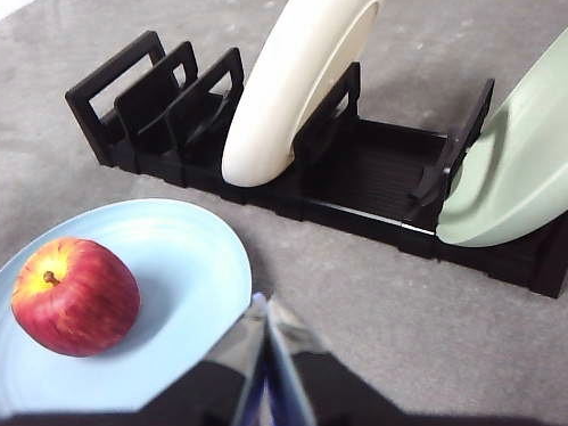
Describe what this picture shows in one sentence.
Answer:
A red and yellow apple sits on a light blue plate beside a black rack holding a cream dish and a pale green dish, with part of a gripper at the bottom edge.
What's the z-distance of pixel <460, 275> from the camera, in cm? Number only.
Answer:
34.3
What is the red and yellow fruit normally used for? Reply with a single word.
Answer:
Eating
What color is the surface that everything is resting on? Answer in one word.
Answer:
Gray
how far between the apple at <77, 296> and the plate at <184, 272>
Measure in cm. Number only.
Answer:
9.1
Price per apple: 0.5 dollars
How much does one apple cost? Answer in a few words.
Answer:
0.5 dollars
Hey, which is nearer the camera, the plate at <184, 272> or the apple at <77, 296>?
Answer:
apple
